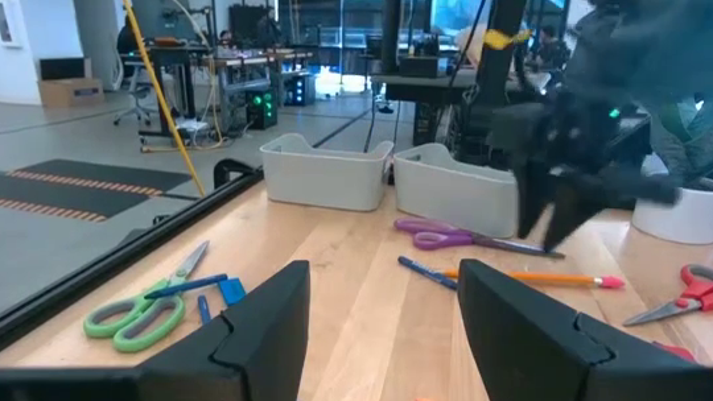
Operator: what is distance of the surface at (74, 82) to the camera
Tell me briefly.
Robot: I'd say 5600 mm.
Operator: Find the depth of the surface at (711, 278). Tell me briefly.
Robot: Maybe 482 mm.
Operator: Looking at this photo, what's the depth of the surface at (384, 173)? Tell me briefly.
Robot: It's roughly 645 mm from the lens.
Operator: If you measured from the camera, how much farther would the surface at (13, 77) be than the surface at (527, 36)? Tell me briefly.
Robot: I'd say 4706 mm.
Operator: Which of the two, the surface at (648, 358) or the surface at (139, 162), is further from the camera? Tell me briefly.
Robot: the surface at (139, 162)
